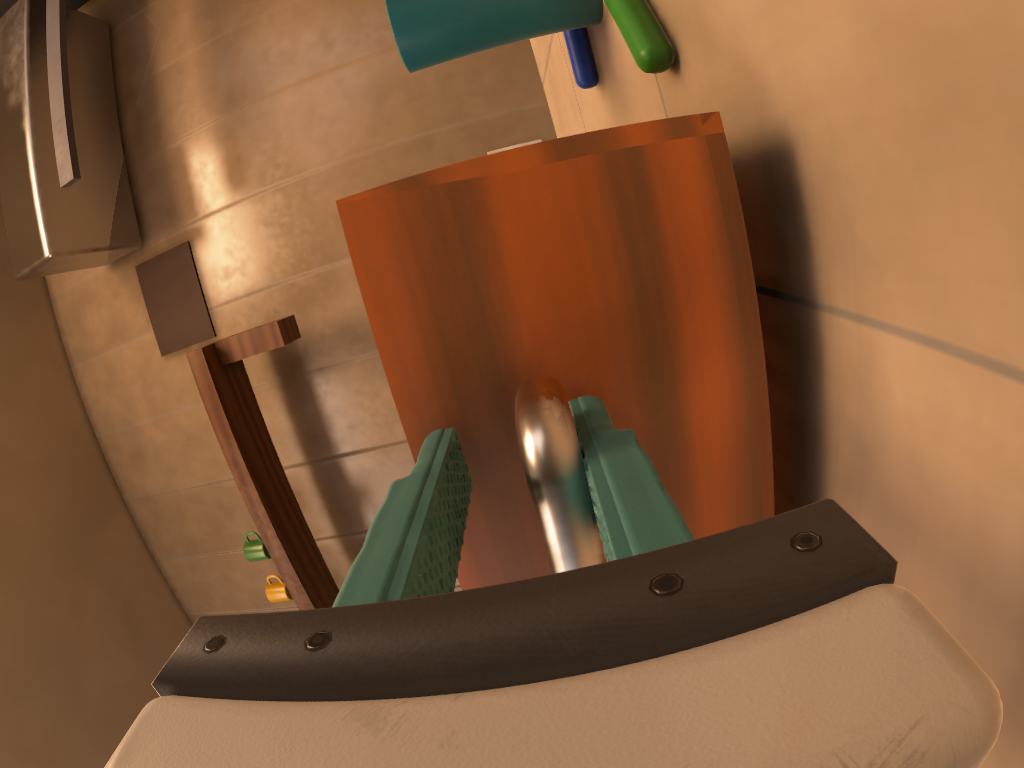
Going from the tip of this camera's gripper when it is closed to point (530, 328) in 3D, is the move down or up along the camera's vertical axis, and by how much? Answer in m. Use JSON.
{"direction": "up", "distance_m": 0.041}

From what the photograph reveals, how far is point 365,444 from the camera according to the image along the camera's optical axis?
1667 millimetres

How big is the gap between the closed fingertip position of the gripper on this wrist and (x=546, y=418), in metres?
0.05

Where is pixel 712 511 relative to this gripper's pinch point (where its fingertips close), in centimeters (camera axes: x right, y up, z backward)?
(8.1, -3.2, -1.8)

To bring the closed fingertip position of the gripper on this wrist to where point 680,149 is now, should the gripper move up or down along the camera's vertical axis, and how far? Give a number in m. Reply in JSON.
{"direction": "up", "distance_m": 0.103}

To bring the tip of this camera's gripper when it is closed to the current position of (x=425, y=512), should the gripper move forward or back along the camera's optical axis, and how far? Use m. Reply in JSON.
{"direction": "back", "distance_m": 0.059}

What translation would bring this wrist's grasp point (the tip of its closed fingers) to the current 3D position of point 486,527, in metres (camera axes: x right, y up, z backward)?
(-0.013, -0.036, -0.020)

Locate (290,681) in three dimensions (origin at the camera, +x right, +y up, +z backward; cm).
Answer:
(-3.0, -4.1, -5.9)

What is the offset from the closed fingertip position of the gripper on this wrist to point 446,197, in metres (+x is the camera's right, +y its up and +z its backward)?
(-0.025, 0.085, 0.015)

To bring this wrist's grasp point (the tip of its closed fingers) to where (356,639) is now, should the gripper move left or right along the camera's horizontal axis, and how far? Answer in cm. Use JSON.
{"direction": "left", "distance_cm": 2.5}

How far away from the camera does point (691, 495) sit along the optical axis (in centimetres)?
20.0

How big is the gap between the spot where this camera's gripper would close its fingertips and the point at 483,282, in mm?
58

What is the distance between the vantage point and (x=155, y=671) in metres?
1.59

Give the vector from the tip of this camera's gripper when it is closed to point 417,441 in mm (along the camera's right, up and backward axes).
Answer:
(-38, 0, -10)

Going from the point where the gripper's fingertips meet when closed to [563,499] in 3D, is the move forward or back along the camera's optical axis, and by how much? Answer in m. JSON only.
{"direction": "back", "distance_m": 0.054}

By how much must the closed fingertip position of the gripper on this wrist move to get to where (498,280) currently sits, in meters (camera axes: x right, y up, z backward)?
(-0.007, 0.057, 0.007)

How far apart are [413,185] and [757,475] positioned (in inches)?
6.86

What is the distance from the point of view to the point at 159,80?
4.288 feet

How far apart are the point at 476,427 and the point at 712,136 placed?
13.7 centimetres
